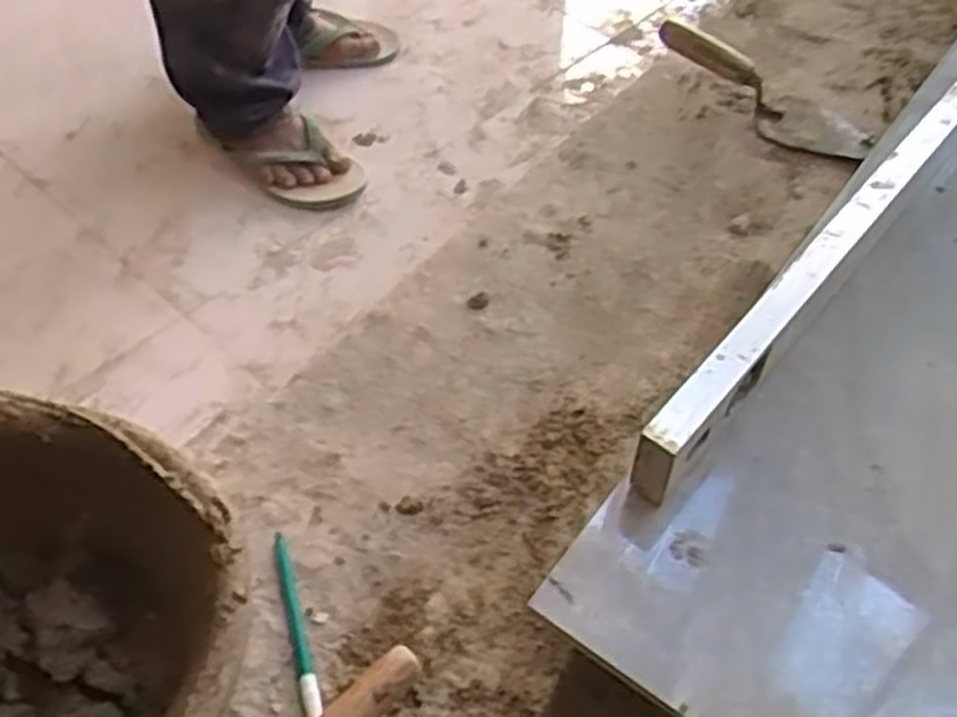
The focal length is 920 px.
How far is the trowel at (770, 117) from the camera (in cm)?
106.7
